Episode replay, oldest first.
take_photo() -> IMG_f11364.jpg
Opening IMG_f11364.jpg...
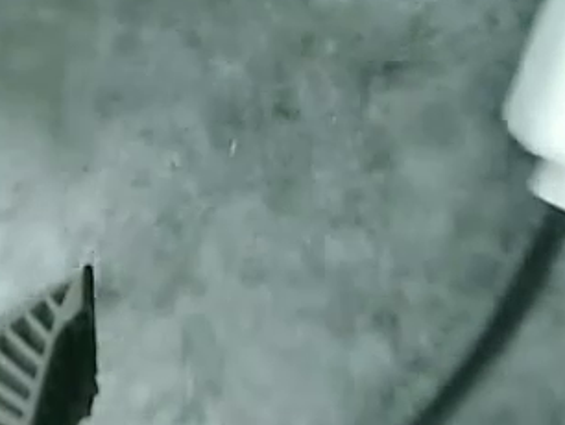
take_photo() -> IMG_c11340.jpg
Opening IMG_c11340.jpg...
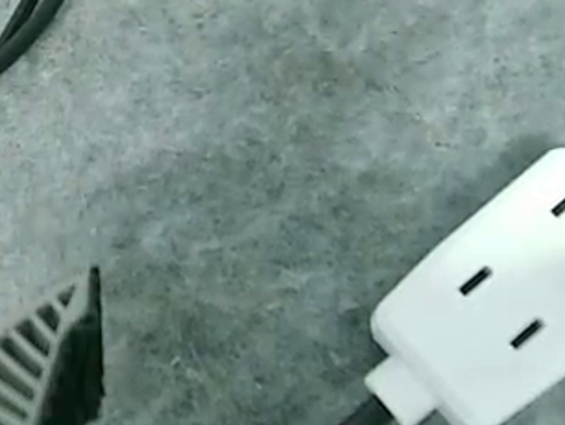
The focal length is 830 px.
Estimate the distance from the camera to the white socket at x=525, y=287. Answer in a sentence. The camera is 15.4 centimeters from the white socket at x=525, y=287.
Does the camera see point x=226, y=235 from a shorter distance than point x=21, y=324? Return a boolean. false
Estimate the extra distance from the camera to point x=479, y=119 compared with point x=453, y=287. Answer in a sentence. It's 2.9 centimeters deeper.
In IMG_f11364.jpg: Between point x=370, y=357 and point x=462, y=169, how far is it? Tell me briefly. Best guess: 4.0 centimeters.
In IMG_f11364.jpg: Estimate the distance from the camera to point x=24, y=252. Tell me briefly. Maybe 15.7 centimeters.
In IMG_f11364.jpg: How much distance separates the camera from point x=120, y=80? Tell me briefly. 14.5 centimeters.
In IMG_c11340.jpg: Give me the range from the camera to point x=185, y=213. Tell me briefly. Estimated at 18.1 centimeters.
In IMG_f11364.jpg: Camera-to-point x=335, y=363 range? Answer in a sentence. It's roughly 16.4 centimeters from the lens.
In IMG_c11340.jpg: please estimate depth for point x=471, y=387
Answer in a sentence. It's about 15.2 centimeters away.
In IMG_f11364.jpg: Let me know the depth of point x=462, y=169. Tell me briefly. Estimated at 15.1 centimeters.
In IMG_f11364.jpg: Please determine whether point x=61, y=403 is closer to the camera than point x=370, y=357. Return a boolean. true
